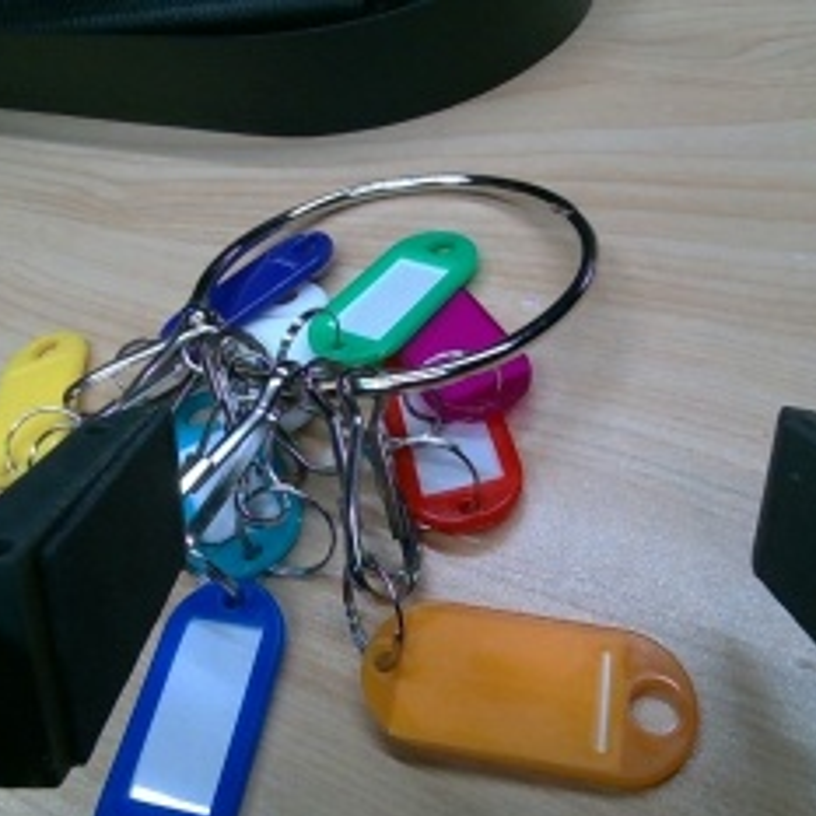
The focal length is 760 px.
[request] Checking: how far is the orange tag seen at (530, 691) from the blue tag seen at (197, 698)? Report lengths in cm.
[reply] 5.2
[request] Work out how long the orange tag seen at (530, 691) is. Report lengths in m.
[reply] 0.048
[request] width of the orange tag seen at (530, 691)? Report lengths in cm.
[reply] 2.2
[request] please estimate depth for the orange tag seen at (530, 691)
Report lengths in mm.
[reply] 108
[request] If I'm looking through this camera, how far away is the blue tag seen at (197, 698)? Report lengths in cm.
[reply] 11.9
